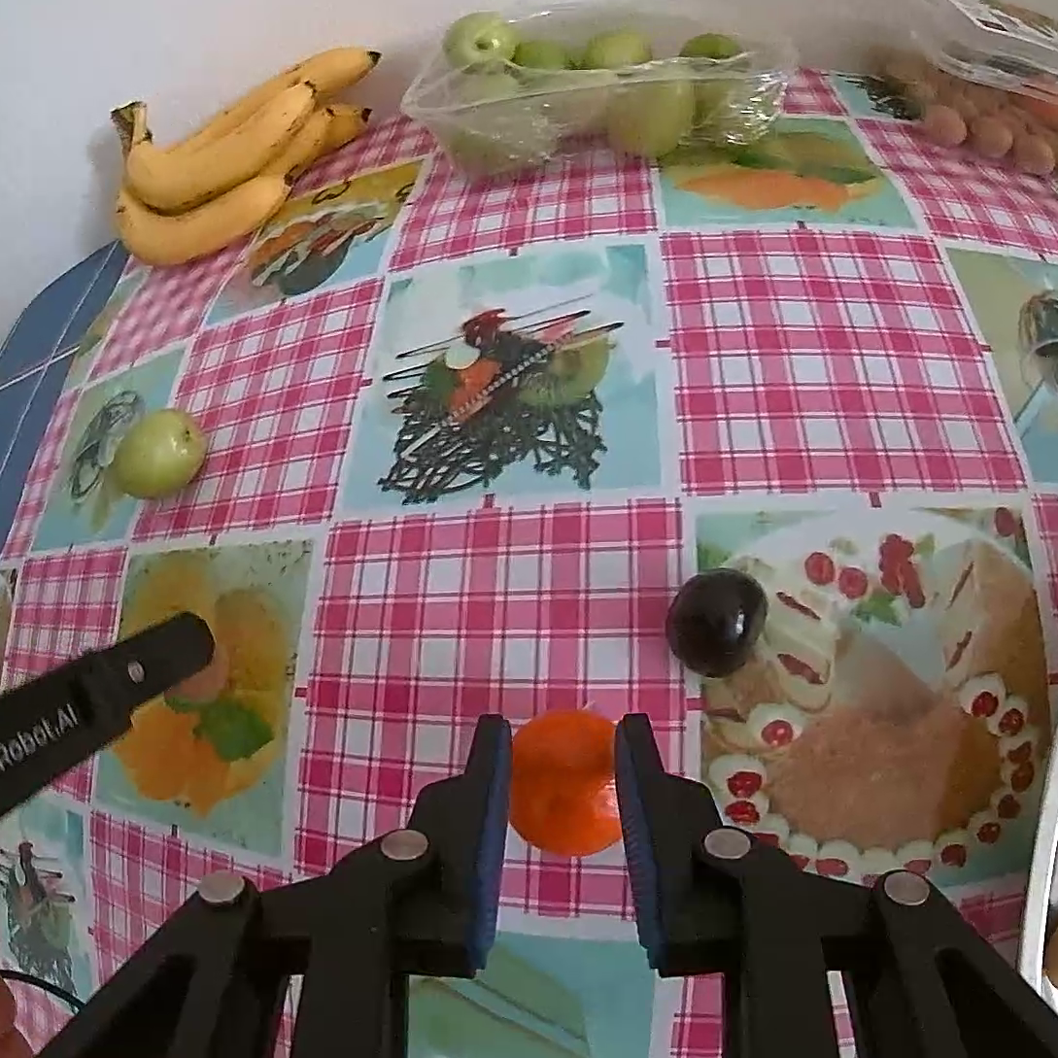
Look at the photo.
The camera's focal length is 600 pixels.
<question>For someone behind the camera facing the same way, is the dark plum on their left-hand side?</question>
<answer>no</answer>
<question>Which side edge of the image, left or right, would the dark plum reach first if pushed sideways along the shortest route out?</question>
<answer>right</answer>
